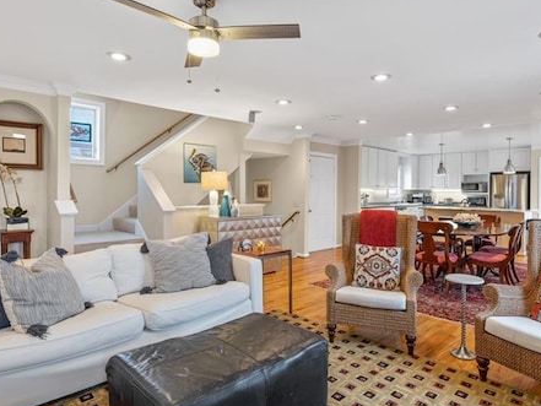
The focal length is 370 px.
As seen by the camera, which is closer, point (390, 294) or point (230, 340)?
point (230, 340)

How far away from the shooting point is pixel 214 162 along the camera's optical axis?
23.5ft

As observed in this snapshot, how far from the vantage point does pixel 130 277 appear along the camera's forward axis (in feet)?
10.1

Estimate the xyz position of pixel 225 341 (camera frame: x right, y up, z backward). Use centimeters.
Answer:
(-25, -77, -211)

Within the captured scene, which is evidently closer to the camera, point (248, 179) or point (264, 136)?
point (264, 136)

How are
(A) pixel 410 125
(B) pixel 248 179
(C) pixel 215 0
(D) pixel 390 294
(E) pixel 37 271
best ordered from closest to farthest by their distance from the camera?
(C) pixel 215 0
(E) pixel 37 271
(D) pixel 390 294
(A) pixel 410 125
(B) pixel 248 179

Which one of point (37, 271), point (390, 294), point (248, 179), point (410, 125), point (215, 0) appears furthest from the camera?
point (248, 179)

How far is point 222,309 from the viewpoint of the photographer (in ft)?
10.2

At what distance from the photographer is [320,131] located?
6869mm

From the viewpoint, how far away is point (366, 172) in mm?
8193

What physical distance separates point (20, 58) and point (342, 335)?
3.70 metres

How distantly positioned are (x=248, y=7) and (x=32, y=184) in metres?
3.38

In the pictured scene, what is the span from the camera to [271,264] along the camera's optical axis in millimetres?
5849

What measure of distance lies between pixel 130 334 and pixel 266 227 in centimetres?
354

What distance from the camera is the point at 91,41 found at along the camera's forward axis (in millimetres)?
2767

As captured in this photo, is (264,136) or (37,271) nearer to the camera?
(37,271)

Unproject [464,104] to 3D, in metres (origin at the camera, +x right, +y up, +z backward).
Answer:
(2.46, 1.24, -4.54)

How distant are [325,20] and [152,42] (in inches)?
52.2

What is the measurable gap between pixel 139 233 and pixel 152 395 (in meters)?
4.49

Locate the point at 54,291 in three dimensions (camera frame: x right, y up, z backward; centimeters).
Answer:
(-139, -57, -246)

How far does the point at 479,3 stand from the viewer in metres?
2.05

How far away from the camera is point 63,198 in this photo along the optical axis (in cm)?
420

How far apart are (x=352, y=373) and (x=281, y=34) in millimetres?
2293
